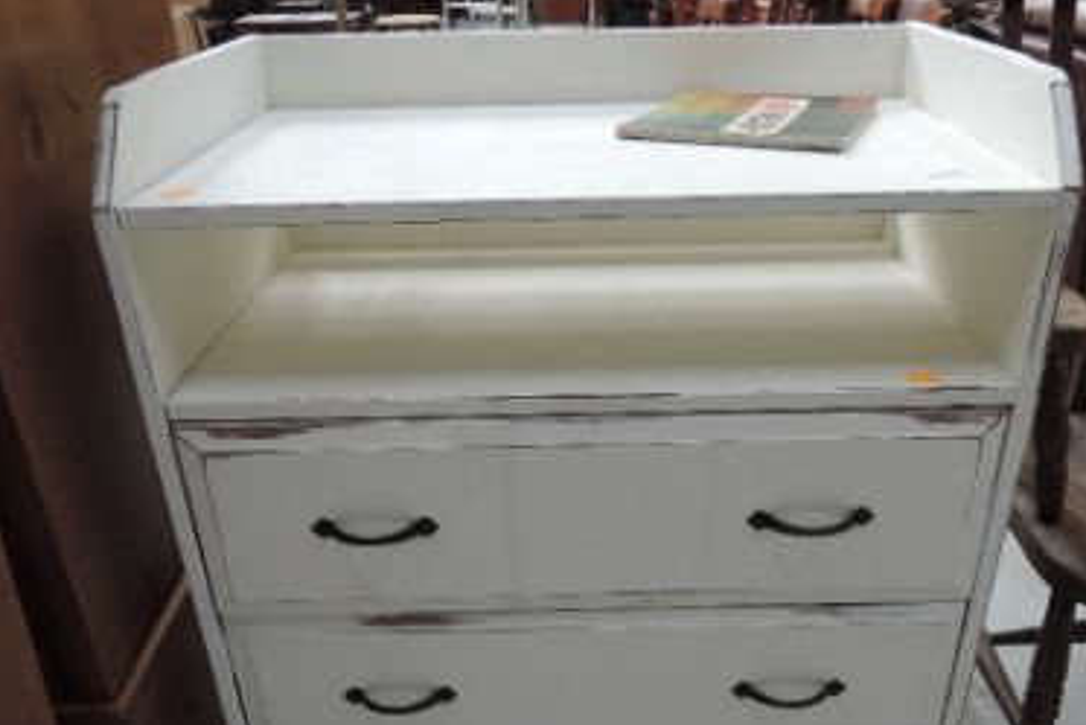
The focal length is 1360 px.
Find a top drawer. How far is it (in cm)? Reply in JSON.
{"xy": [595, 508], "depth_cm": 123.9}
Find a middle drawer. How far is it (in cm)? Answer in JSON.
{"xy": [598, 679], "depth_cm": 134.1}
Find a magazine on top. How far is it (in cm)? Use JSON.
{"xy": [755, 120], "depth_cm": 132.3}
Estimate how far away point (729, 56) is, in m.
1.48
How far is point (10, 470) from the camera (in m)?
1.21
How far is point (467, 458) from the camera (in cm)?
121.2
